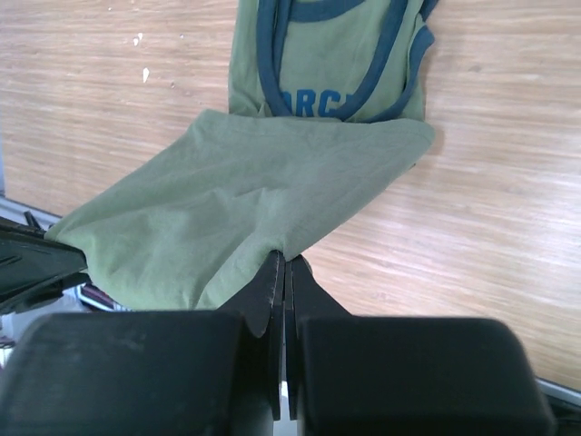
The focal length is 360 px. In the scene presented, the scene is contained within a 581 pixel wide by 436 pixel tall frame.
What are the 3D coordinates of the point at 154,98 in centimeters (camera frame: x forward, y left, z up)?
(43.7, 16.9, 14.7)

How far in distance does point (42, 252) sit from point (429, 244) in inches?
11.82

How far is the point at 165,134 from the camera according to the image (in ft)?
1.441

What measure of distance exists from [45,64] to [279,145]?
43.2 centimetres

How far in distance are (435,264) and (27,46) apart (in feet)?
2.092

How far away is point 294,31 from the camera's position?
343 millimetres

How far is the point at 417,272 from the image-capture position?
334mm

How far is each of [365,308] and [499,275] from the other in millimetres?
128

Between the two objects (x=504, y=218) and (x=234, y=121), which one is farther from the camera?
(x=234, y=121)

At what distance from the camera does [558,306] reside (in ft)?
0.943

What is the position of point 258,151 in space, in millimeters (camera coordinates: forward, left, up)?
(315, 30, 59)

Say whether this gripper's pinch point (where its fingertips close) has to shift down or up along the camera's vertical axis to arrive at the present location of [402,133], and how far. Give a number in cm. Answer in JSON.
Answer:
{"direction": "up", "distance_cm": 8.7}

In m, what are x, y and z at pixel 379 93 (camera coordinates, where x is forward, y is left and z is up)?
(0.314, -0.078, 0.110)

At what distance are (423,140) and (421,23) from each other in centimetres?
9.6

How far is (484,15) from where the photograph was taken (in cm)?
27.4

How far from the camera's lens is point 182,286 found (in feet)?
0.622

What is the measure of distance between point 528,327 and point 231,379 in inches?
13.61

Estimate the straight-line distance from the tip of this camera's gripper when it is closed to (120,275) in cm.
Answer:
12.1

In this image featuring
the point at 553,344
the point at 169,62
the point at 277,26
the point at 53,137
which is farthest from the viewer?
the point at 53,137

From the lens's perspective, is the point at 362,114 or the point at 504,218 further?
the point at 362,114

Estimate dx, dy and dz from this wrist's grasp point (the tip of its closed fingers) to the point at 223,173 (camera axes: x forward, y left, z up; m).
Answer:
(0.144, 0.053, 0.055)

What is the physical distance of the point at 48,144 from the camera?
21.52 inches

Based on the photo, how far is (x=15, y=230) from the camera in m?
0.217

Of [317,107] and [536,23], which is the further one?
[317,107]

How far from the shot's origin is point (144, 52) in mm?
430

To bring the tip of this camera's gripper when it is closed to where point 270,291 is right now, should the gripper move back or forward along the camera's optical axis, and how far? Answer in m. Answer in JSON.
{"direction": "back", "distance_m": 0.052}

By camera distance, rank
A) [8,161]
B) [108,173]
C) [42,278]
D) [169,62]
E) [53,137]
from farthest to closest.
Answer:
[8,161], [53,137], [108,173], [169,62], [42,278]
